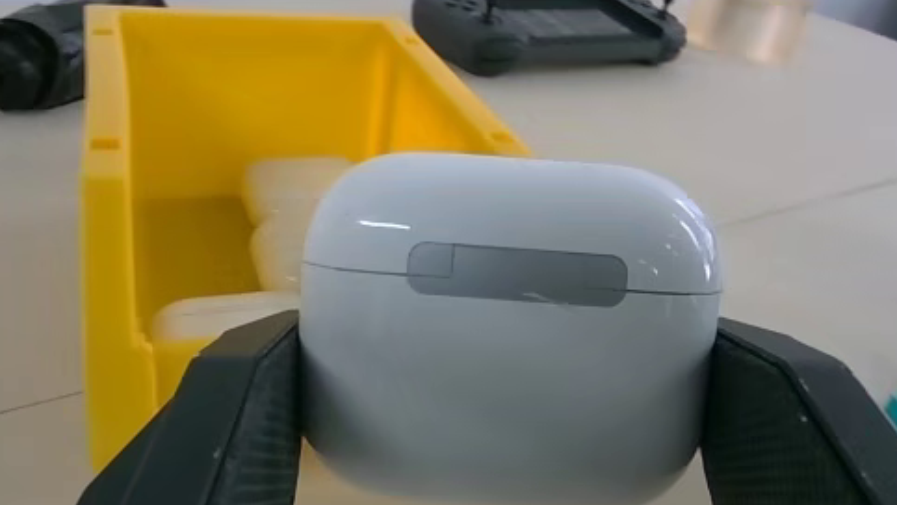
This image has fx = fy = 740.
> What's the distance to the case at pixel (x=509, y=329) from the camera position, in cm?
8.5 centimeters
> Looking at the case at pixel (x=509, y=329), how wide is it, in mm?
49 millimeters
